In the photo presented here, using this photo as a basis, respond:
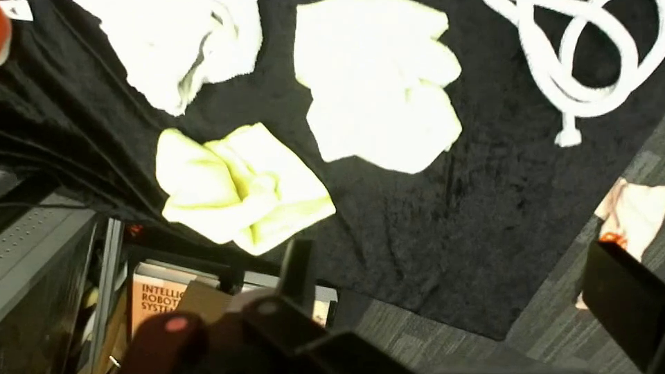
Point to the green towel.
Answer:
(243, 192)

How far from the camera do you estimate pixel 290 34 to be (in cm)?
51.6

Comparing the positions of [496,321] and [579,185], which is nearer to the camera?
[579,185]

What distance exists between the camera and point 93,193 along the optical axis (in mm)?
600

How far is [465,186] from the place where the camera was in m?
0.57

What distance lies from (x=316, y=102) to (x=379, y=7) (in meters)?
0.11

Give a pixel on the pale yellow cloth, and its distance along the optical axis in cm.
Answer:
(375, 79), 47.3 cm

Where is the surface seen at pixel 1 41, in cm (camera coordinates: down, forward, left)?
(-14.5, 52.5, 33.0)

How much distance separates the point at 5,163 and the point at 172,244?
63.8 centimetres

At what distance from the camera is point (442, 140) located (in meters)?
0.53

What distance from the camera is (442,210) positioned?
1.938 feet

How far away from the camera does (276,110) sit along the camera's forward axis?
0.56 meters

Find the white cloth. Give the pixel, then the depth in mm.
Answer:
[173, 12], 487 mm

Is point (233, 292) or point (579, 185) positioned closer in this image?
point (579, 185)

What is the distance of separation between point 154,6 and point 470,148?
35.5cm

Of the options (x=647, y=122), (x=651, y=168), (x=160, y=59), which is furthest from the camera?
(x=651, y=168)

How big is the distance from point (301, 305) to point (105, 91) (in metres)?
0.52

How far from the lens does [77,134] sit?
587 millimetres

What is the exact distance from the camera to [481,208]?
1.918 feet

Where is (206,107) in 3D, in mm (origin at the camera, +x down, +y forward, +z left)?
(-88, 563, 138)
